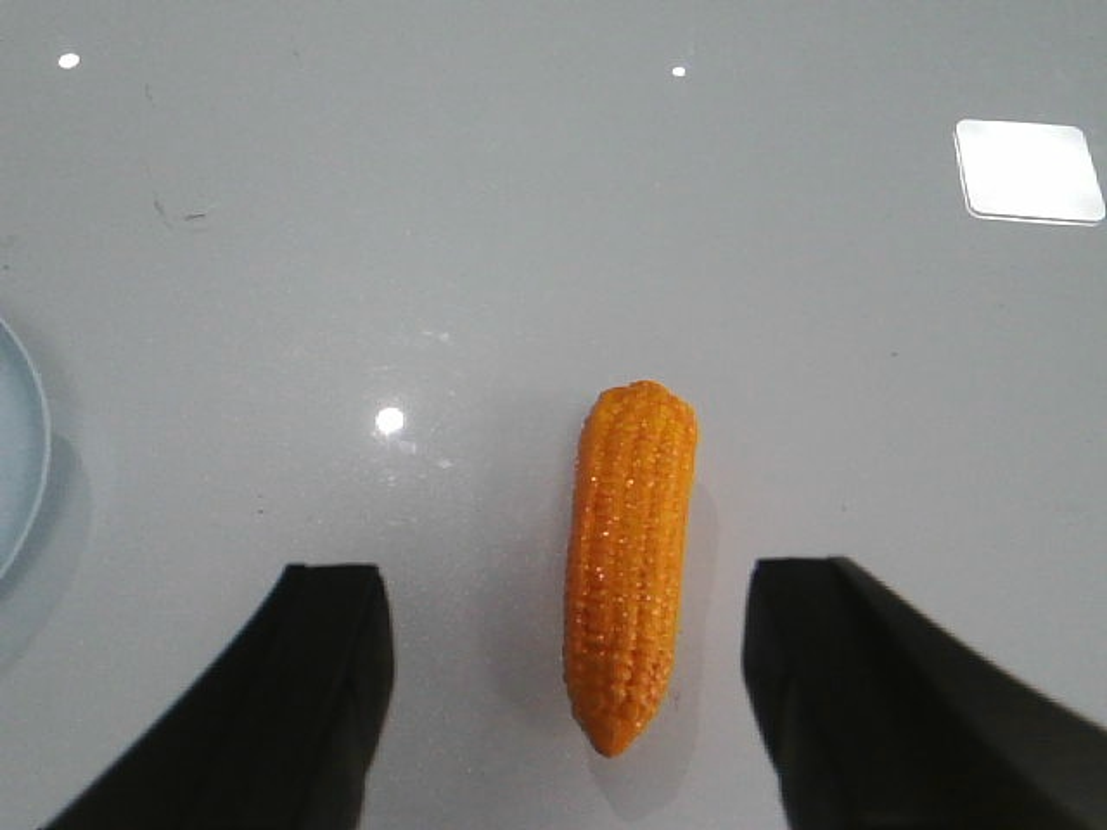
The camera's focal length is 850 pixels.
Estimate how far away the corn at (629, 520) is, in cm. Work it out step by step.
Real size ~ 13.5 cm
Edge pixels: (606, 754), (643, 381)
Apparent size = sqrt((643 - 606)**2 + (754 - 381)**2) = 375 px
Distance = focal length * real size / apparent size = 850 * 13.5 / 375 = 30.6 cm
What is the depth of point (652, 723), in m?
0.307
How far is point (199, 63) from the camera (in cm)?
50.4
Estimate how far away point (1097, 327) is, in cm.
39.4
